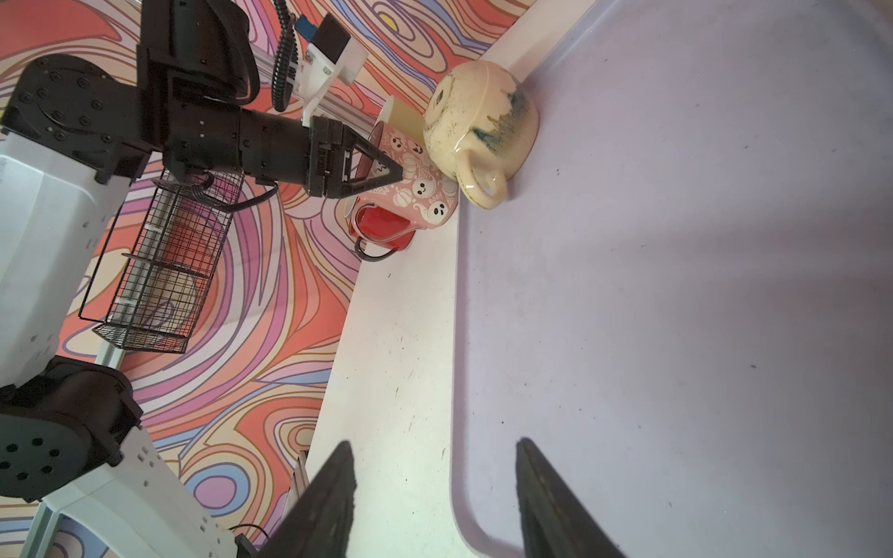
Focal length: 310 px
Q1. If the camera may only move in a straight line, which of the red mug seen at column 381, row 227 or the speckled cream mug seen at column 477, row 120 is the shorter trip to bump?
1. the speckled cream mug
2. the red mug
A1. 1

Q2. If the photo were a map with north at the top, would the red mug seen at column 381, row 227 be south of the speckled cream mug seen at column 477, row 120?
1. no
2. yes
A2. 2

